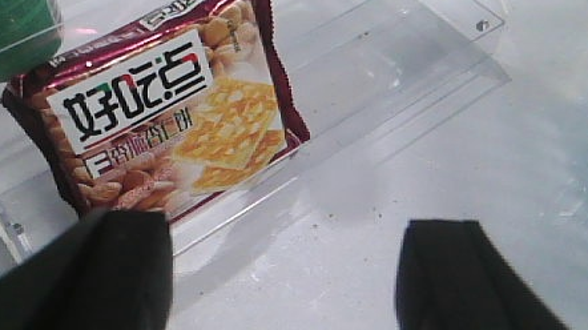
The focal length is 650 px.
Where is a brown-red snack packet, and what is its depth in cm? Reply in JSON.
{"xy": [162, 112], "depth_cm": 33.7}
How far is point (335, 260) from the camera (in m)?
0.38
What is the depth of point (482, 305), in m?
0.09
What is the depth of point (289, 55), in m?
0.49
